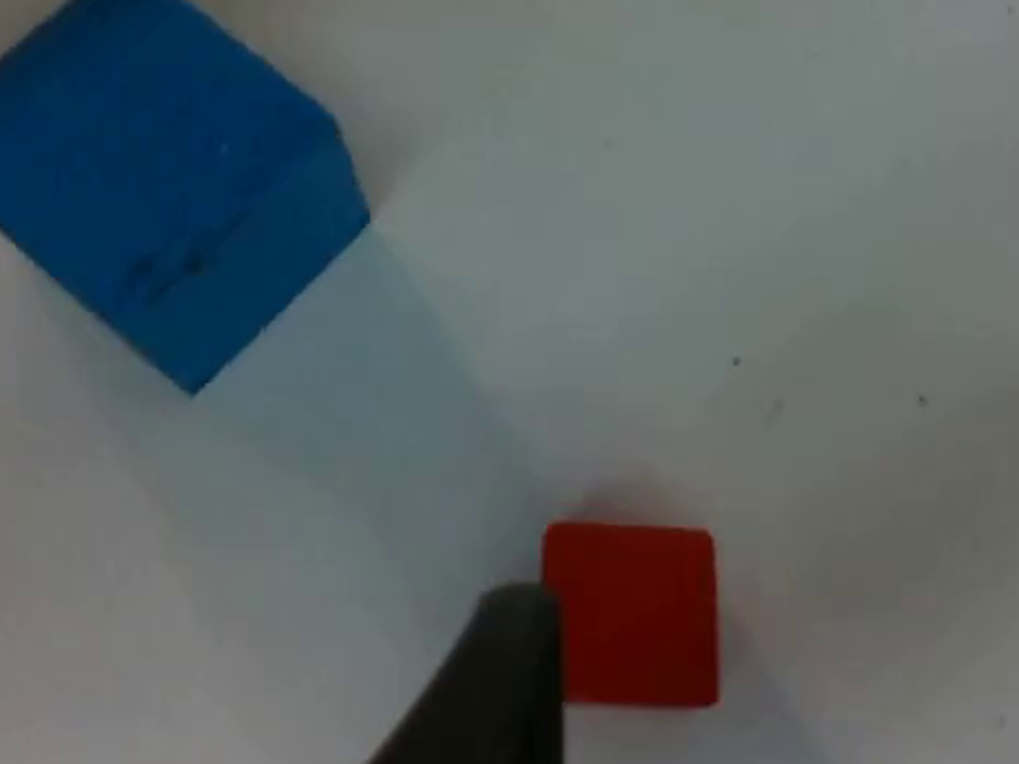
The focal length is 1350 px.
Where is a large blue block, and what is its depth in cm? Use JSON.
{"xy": [142, 164], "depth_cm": 20.5}
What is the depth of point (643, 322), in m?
0.259
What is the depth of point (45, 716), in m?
0.228
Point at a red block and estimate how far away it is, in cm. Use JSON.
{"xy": [632, 616], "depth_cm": 21.0}
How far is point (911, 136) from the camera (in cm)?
27.6
